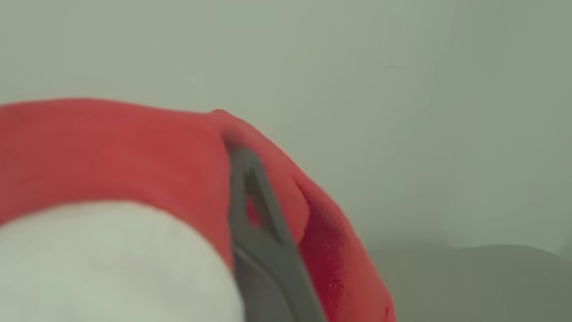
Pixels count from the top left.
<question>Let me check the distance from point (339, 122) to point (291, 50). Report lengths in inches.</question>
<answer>Straight line: 4.8 in.</answer>
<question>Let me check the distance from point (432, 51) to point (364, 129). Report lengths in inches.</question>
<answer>Straight line: 4.9 in.</answer>
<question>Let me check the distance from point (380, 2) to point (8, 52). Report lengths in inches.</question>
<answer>Straight line: 15.5 in.</answer>
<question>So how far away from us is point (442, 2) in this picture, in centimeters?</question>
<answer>Estimated at 60.6 cm.</answer>
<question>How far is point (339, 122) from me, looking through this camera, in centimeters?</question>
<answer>62.8 cm, roughly.</answer>
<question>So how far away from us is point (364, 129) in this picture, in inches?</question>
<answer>I'd estimate 25.6 in.</answer>
